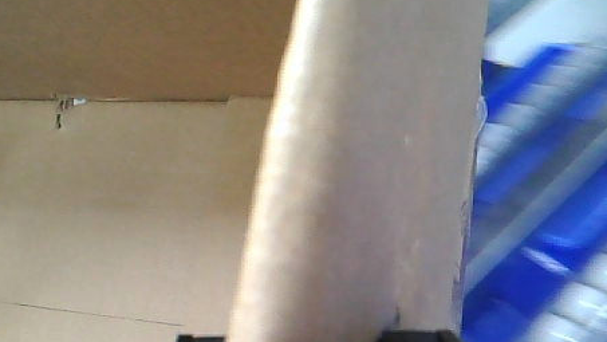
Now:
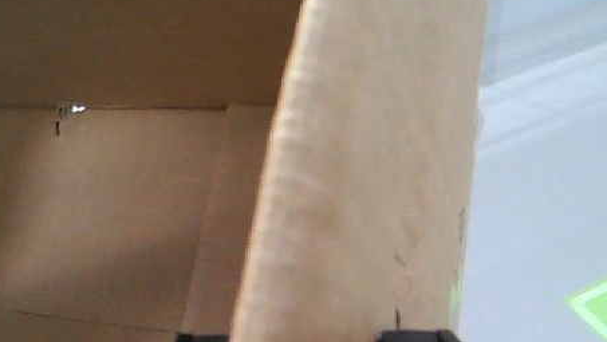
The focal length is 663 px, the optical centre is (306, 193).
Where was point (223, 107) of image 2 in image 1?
[224, 100]
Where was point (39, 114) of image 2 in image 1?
[40, 107]
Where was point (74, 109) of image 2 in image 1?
[75, 102]
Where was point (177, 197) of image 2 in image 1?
[181, 192]
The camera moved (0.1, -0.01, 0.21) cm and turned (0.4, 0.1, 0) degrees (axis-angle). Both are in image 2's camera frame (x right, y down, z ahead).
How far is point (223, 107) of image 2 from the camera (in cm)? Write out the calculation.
In image 1: (224, 100)
Lens distortion: small
Without the rotation = (224, 100) rotated by (-0.4, -0.1, 0) degrees = (223, 105)
Shift in y = 105 - 107 = -2 px, too small to triangulate
Depth by eye: about 36.6 cm
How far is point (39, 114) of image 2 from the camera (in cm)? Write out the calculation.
In image 1: (40, 107)
Lens distortion: small
Without the rotation = (40, 107) rotated by (-0.4, -0.1, 0) degrees = (39, 112)
Shift in y = 112 - 114 = -2 px, too small to triangulate
Depth by eye: about 40.3 cm
